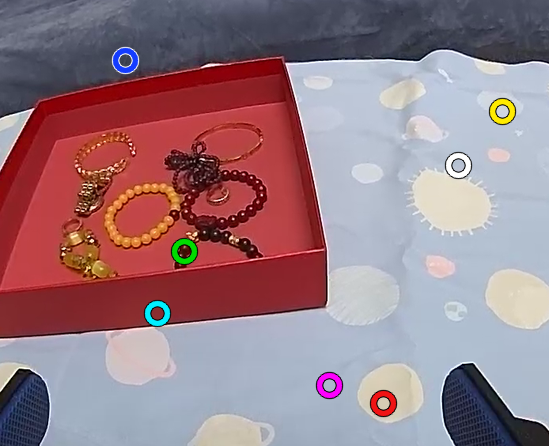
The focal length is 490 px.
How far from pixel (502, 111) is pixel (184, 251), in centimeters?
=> 31.5
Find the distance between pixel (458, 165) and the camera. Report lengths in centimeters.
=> 36.7
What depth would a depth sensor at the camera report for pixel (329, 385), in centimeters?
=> 25.2
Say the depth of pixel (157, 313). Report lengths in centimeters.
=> 27.9
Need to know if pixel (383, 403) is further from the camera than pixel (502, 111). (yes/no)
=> no
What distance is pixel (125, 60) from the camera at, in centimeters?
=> 87.5
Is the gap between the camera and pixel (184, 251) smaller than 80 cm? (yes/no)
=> yes
